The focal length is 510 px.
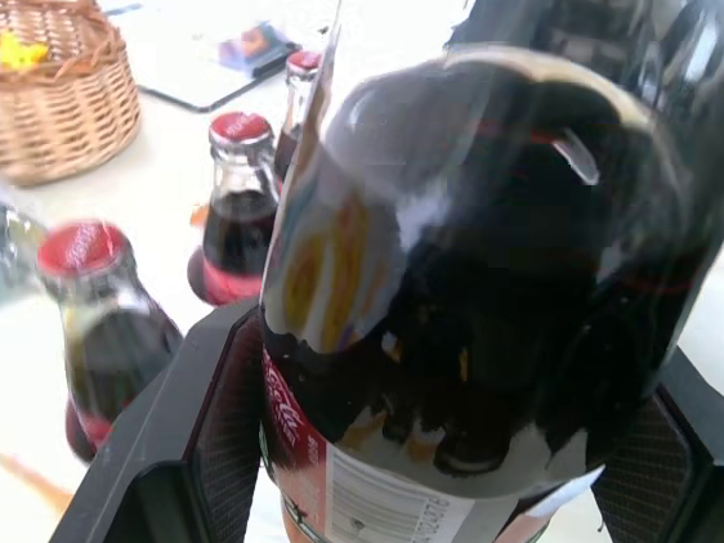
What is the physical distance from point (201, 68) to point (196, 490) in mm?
639

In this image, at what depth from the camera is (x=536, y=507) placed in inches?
2.65

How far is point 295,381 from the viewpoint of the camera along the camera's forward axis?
6.5 centimetres

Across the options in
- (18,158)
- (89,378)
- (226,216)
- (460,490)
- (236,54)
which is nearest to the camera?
(460,490)

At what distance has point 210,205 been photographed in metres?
0.26

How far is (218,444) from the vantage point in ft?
0.21

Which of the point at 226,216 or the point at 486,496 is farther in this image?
the point at 226,216

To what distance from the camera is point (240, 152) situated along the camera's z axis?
9.10 inches

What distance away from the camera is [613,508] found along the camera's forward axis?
0.240ft

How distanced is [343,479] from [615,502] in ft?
0.13

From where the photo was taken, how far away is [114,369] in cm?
19.8

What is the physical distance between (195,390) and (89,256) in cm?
13.5

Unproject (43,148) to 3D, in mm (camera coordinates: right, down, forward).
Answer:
(-285, -110, 449)

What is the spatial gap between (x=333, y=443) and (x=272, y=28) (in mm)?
747

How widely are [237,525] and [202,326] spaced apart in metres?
0.03

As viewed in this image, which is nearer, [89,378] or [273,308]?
[273,308]

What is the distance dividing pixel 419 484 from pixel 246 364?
30mm

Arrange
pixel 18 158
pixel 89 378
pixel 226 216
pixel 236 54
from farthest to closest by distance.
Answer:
pixel 236 54 > pixel 18 158 > pixel 226 216 > pixel 89 378

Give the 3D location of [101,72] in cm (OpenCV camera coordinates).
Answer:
(-23.6, -18.0, 45.4)

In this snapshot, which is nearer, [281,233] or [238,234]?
[281,233]

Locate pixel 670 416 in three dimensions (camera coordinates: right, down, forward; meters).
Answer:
(0.039, 0.019, 0.064)

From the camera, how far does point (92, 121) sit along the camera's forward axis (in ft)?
1.52

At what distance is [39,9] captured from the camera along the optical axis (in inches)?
20.35
